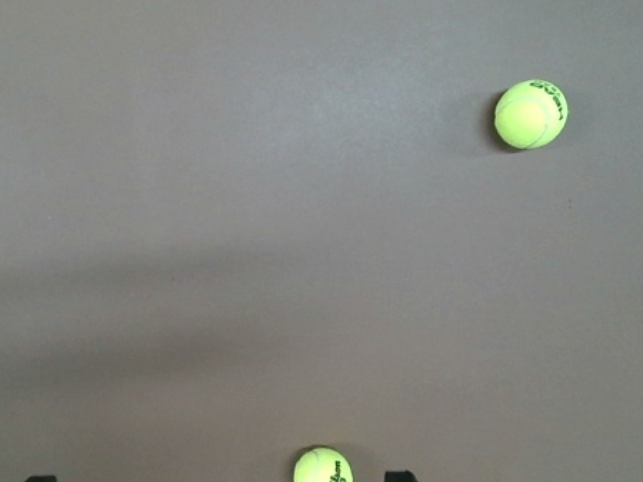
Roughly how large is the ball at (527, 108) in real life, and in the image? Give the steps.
Physical span ≈ 6.4 cm
Edges: (516, 85), (545, 143)
Span in the image = √((545 − 516)² + (143 − 85)²) = 65 px
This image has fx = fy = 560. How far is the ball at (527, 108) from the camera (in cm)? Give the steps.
Depth = focal length × physical span / span in the image = 560 × 6.4 / 65 = 55.1 cm
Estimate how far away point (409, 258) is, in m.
0.619
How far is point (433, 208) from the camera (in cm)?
60.6
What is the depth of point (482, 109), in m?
0.583
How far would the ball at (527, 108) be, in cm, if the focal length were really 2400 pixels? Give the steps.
Depth = focal length × physical span / span in the image = 2400 × 6.4 / 65 = 236.3 cm
